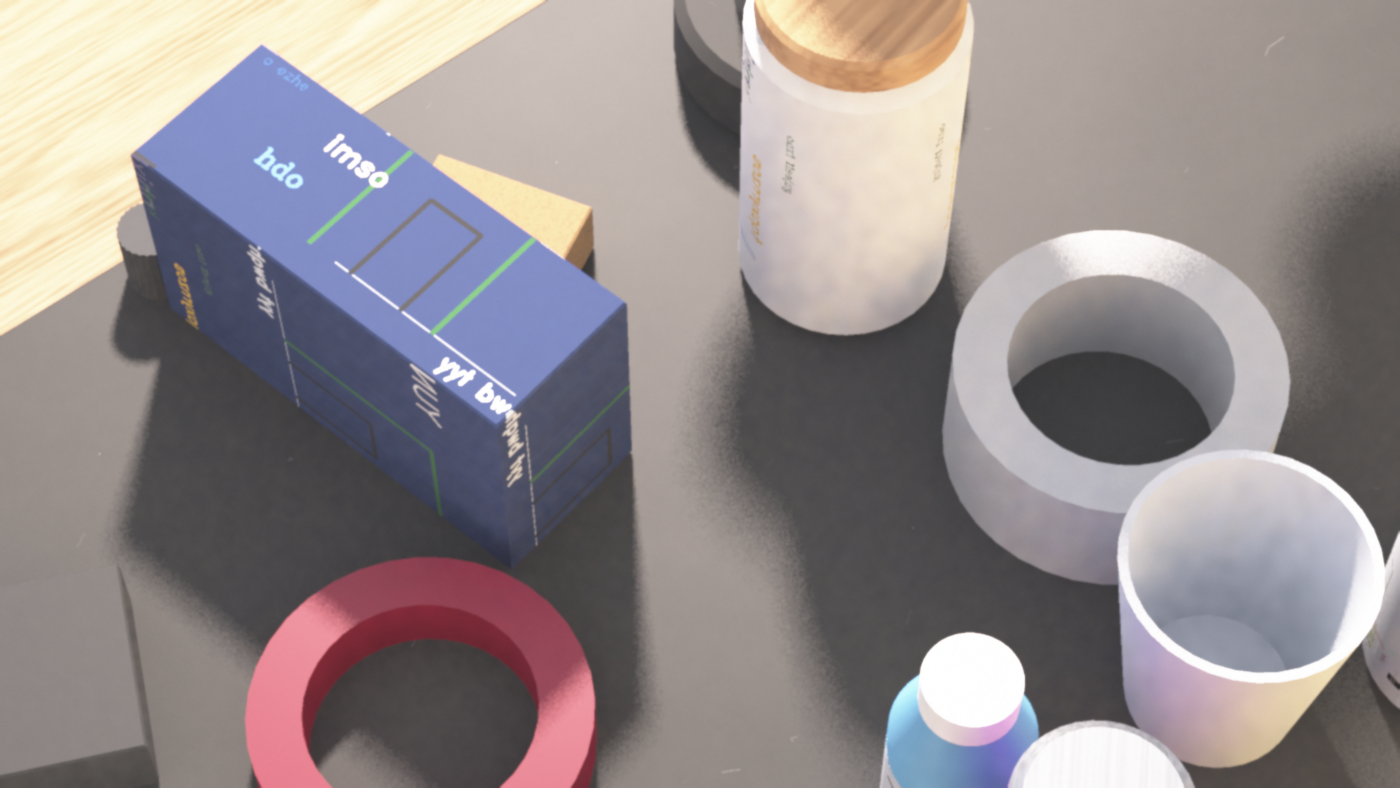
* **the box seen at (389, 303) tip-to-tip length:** 189 mm
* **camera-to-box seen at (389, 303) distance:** 958 mm
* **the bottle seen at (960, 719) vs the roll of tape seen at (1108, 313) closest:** The bottle
